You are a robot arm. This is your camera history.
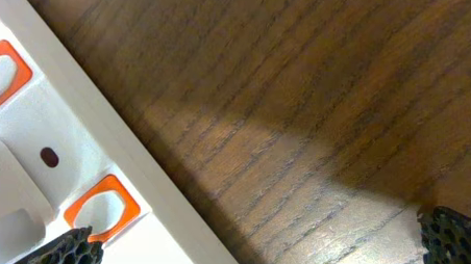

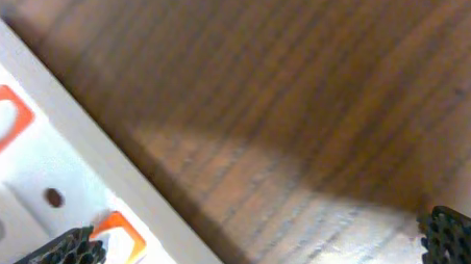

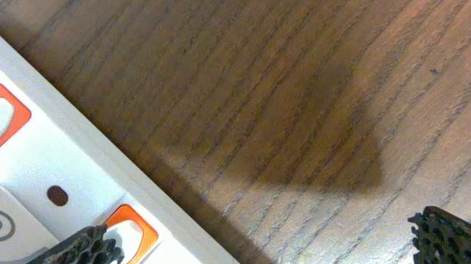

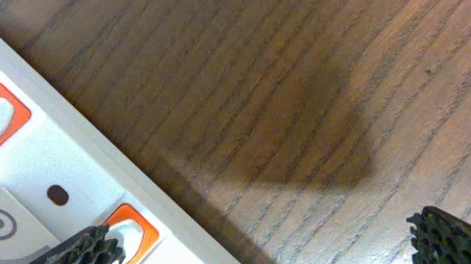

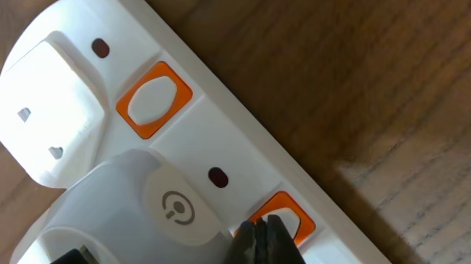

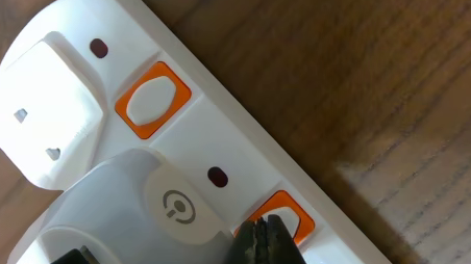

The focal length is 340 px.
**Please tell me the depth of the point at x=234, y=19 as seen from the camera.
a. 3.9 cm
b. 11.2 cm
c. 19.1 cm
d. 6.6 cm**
b.

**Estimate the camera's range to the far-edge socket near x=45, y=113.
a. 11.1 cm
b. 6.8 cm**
a.

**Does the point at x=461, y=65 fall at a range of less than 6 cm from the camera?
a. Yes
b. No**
b.

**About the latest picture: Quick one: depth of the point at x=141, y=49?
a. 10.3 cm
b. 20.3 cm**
a.

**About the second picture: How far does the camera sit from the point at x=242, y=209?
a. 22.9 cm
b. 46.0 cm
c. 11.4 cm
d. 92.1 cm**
c.

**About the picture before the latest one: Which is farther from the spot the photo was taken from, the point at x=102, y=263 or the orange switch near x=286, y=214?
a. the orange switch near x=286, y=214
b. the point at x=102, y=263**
a.

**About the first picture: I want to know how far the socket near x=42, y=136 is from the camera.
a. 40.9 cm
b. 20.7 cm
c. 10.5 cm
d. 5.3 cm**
c.

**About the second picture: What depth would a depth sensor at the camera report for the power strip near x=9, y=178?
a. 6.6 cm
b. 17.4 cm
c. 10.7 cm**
c.

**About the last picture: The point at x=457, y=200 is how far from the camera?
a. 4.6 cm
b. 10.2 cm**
b.

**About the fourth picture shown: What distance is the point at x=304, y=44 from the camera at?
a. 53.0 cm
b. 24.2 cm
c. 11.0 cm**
c.

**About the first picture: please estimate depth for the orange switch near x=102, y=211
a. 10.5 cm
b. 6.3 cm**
a.

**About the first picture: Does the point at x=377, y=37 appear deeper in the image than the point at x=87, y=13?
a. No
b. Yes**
a.

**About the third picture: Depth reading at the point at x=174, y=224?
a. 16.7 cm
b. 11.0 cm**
b.

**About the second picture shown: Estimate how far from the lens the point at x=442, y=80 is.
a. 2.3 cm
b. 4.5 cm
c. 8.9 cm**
c.

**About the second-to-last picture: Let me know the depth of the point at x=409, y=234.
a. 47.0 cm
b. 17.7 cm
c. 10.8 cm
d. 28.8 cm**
c.

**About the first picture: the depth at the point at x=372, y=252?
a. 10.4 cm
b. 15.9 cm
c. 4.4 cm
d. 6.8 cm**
a.

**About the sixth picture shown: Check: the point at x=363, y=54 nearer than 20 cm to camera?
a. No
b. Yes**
b.

